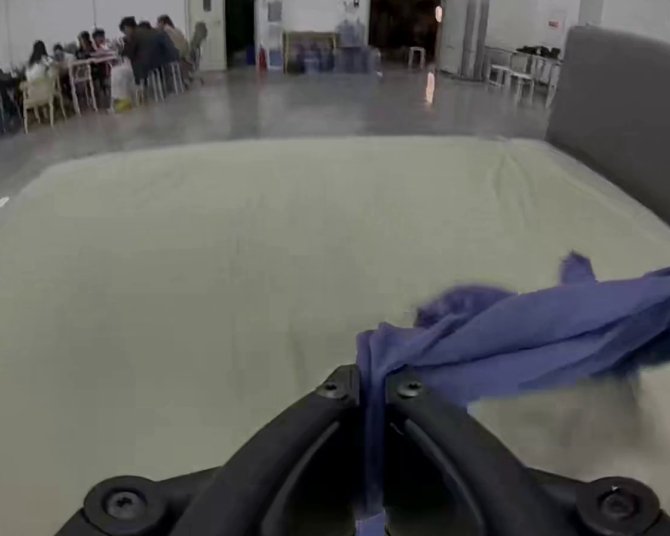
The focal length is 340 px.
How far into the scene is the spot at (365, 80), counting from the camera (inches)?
about 193.5 in
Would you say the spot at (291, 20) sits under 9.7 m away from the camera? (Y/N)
Y
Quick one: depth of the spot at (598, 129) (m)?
about 0.848 m
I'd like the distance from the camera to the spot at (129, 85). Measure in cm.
about 336.3 cm
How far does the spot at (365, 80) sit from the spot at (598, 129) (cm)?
about 483.7 cm
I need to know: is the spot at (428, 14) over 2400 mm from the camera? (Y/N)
Y
